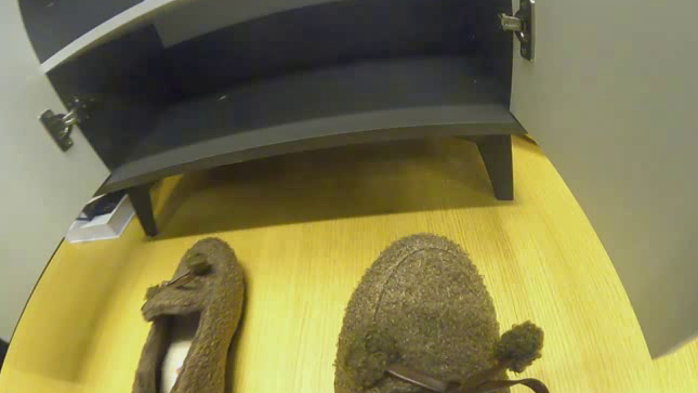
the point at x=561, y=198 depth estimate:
35.9 centimetres
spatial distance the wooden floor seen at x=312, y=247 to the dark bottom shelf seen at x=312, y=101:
18.7 centimetres
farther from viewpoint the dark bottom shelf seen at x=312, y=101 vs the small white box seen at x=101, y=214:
the small white box
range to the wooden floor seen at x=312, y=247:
36.6 centimetres
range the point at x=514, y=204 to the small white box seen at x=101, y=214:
59.5 centimetres
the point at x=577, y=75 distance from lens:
16.9 centimetres
